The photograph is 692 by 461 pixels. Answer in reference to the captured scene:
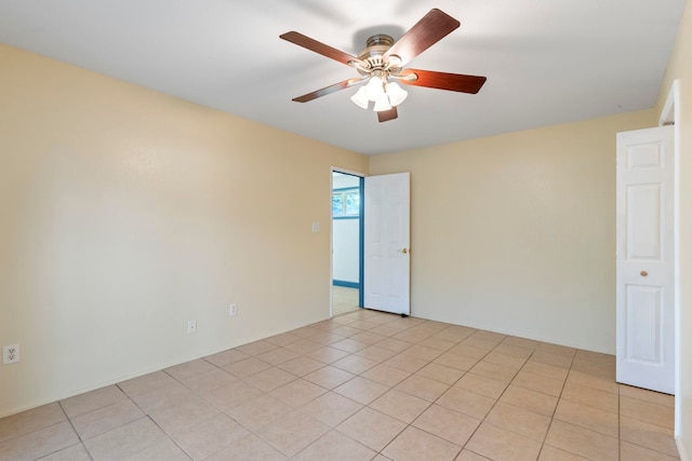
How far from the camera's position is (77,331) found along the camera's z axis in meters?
2.43

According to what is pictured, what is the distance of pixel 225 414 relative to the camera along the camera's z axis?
2186 millimetres

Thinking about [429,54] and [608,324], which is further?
[608,324]

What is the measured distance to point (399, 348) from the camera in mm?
3420

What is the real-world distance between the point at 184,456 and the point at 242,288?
1.82m

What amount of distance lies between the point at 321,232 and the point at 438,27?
125 inches

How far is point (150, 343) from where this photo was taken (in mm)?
2814

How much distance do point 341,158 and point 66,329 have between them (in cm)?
348

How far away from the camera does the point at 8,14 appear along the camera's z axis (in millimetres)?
1834

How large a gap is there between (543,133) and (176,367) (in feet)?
14.4

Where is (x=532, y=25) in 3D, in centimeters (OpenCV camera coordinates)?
(106, -117, 187)

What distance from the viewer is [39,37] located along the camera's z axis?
205 centimetres

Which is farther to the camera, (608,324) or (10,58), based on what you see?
(608,324)

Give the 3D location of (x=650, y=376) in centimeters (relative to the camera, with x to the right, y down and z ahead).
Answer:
(232, 111, 252)

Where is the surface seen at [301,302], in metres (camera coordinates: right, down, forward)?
(-0.56, 0.90, 4.11)

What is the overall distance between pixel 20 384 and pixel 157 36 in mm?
2445

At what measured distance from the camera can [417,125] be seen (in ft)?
11.9

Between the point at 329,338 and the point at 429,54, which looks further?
the point at 329,338

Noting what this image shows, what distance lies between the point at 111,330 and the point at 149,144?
155 centimetres

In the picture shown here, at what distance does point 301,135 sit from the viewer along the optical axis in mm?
4059

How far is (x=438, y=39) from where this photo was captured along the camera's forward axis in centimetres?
154

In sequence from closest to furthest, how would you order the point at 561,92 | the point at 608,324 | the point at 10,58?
1. the point at 10,58
2. the point at 561,92
3. the point at 608,324

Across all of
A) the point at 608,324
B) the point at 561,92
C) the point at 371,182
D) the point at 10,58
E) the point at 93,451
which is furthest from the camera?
the point at 371,182
